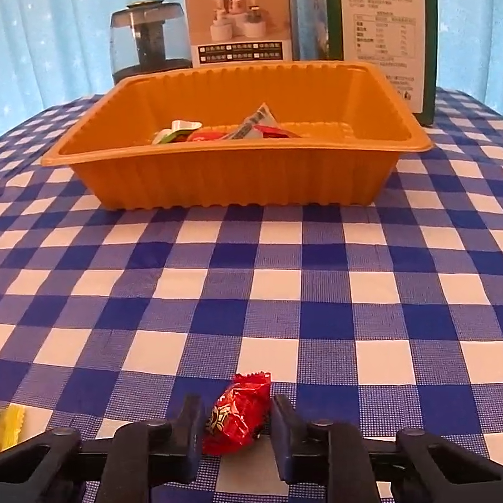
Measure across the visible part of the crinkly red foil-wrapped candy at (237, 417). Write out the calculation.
Physical size ≈ 2.9 cm
Opposite edges: (229, 453), (248, 374)
Apparent size = √((248 − 229)² + (453 − 374)²) = 81 px
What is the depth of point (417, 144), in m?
0.232
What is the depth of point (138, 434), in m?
0.088
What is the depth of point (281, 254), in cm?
25.8
